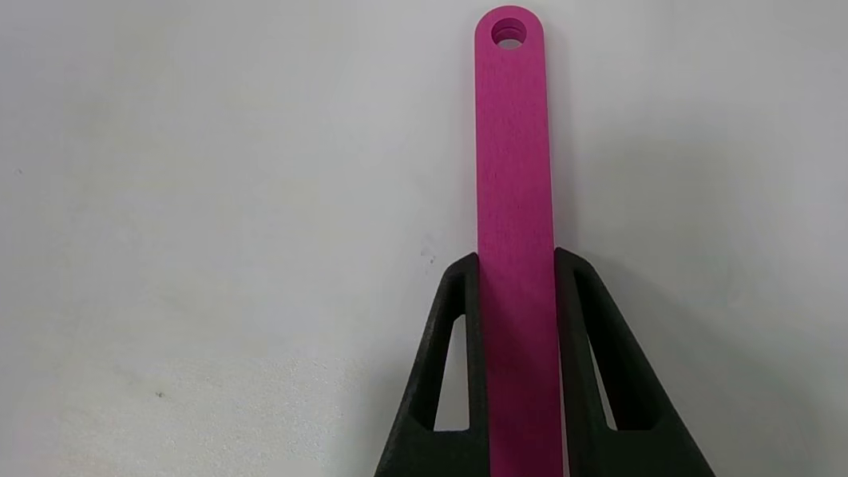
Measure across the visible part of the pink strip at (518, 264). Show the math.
Actual size ~ 1.6 cm
Endpoints: (480, 266), (552, 263)
Size in pixels = sqrt((552 - 480)**2 + (266 - 263)**2) = 72 px
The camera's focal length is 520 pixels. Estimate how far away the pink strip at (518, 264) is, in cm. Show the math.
Distance from the camera = focal length * actual size / size in pixels = 520 * 1.6 / 72 = 11.6 cm
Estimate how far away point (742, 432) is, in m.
0.12
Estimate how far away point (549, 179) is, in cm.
12.2
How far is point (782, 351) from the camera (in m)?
0.12
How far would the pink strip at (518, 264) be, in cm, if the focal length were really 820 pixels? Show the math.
Distance from the camera = focal length * actual size / size in pixels = 820 * 1.6 / 72 = 18.2 cm
